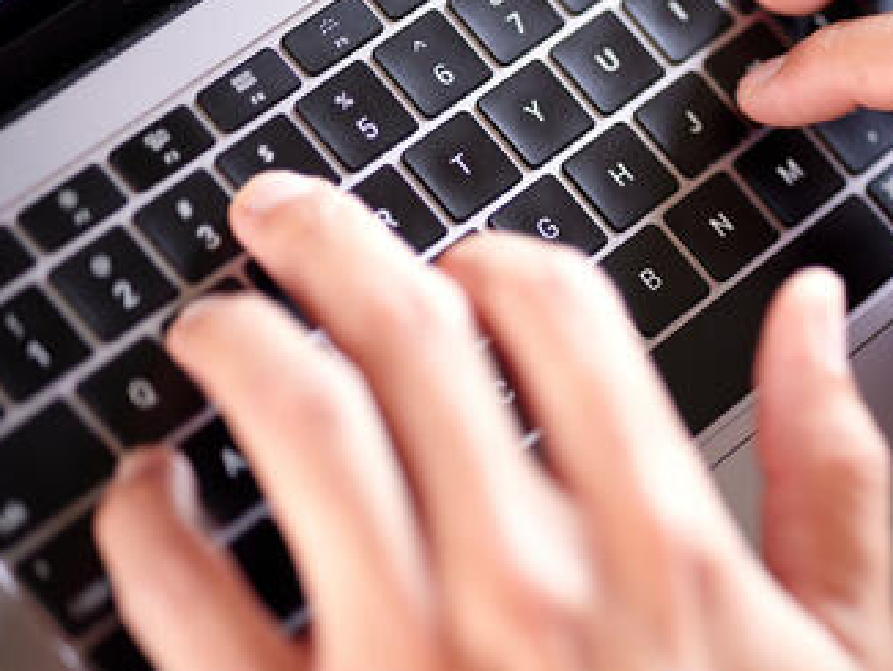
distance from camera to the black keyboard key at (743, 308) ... 37 cm
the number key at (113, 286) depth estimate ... 35 cm
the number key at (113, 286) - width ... 2 cm
